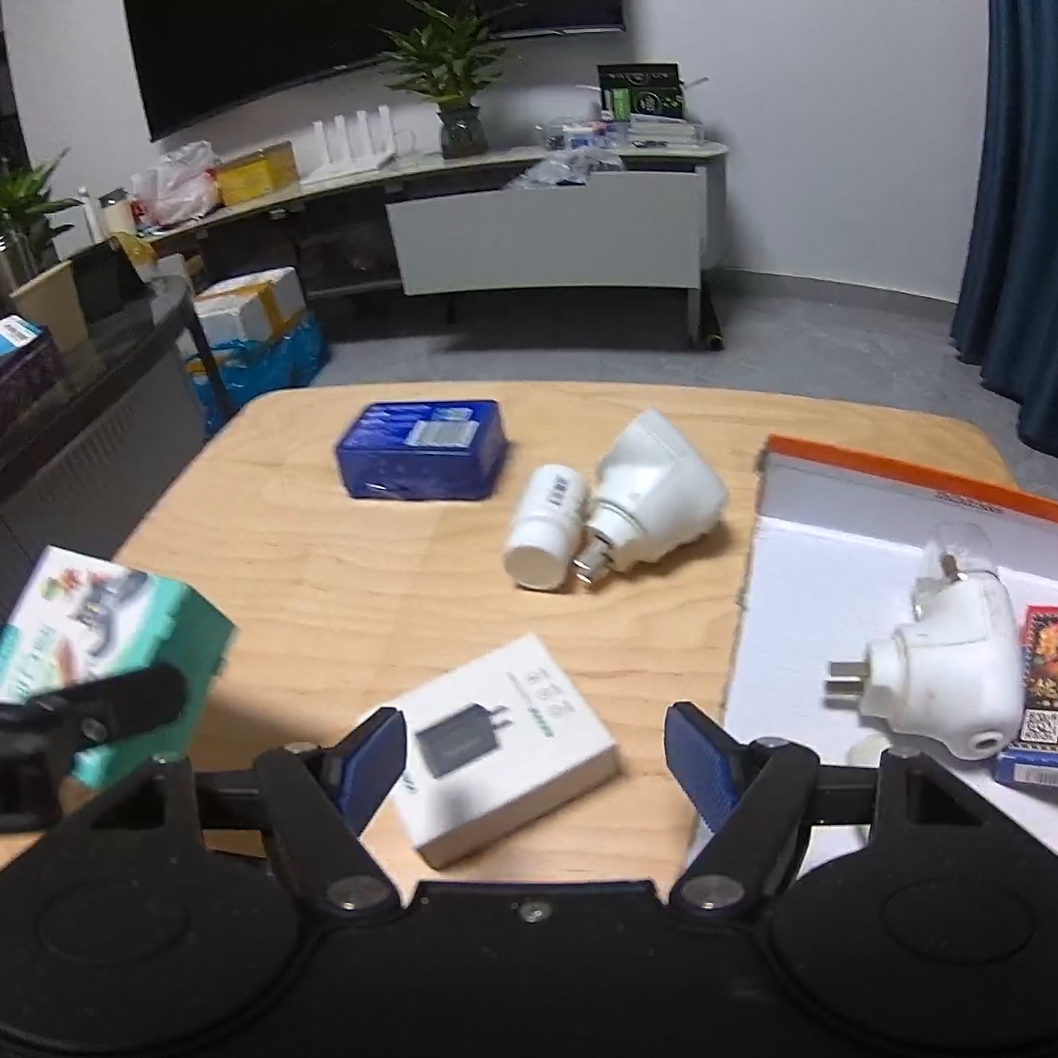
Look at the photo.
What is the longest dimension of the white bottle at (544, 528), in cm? 6.1
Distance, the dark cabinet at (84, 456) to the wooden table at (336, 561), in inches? 15.9
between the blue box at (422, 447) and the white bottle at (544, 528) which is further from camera blue box
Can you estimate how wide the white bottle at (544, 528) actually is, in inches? 1.2
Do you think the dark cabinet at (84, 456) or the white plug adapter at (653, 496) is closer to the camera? white plug adapter
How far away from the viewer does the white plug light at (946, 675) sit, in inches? 6.5
